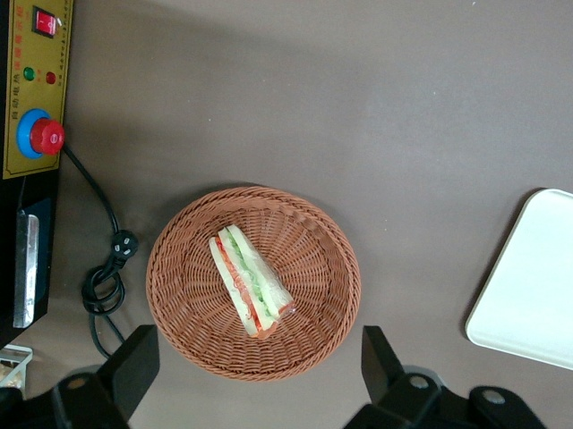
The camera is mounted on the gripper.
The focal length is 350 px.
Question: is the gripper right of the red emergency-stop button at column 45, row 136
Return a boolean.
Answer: true

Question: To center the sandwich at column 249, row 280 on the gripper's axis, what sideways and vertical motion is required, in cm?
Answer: left 3.6 centimetres, down 6.7 centimetres

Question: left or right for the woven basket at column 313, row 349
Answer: right

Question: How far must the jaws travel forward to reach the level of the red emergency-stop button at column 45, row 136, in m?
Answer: 0.252 metres

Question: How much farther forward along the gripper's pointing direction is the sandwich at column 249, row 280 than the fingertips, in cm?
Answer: 26.1 centimetres

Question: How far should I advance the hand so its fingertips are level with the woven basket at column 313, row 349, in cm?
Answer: 32.1 centimetres

